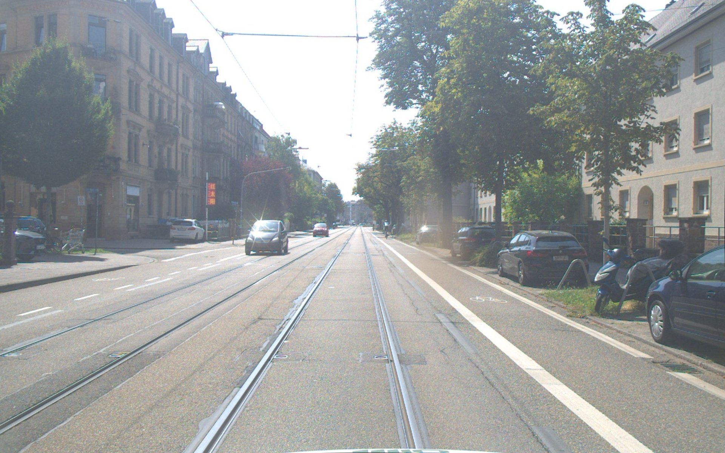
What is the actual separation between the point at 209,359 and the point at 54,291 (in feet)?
28.2

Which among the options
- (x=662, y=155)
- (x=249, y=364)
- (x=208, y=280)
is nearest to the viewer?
(x=249, y=364)

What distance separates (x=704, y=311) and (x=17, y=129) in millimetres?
27814

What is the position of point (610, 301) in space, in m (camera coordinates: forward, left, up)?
(11.60, -4.60, -1.42)

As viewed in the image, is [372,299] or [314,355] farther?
[372,299]

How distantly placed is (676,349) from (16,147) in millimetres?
26222

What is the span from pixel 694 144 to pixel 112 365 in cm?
2837

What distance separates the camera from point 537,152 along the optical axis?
23705mm

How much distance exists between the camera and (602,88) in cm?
1219

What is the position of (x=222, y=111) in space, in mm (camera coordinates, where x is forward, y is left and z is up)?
(66873, 16022, 11596)

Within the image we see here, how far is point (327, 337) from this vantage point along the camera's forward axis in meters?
8.27

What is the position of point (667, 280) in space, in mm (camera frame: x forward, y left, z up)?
(8852, -4333, -800)

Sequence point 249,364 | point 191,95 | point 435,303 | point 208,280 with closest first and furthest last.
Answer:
point 249,364
point 435,303
point 208,280
point 191,95

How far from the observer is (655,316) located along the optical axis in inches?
357

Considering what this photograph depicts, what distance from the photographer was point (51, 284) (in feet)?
51.1

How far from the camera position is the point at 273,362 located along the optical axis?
6.96 meters

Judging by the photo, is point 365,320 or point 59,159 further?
point 59,159

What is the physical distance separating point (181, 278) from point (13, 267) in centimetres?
559

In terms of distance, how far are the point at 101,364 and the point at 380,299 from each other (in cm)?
701

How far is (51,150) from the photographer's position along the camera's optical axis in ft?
86.0

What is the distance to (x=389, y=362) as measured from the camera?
6.95 metres

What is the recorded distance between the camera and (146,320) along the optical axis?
9.36 meters

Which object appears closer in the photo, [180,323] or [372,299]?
[180,323]
